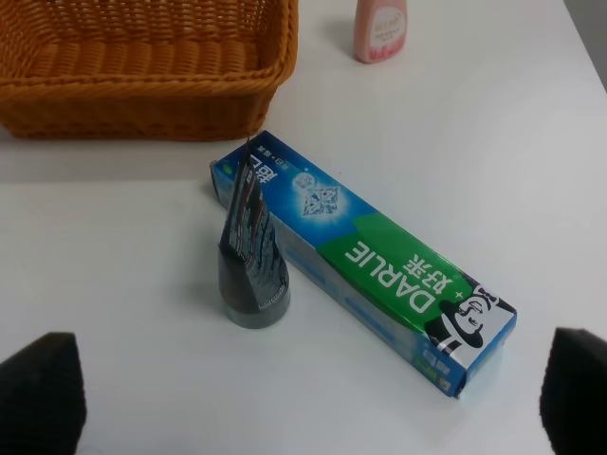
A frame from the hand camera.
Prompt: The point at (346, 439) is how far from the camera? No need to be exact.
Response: 36 cm

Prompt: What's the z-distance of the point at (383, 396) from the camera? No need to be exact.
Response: 37 cm

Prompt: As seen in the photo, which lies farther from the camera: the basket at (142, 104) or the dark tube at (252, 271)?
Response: the basket

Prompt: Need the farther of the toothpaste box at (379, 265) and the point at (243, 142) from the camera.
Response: the point at (243, 142)

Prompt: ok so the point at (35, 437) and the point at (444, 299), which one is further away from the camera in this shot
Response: the point at (444, 299)

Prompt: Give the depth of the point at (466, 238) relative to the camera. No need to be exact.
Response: 45 cm

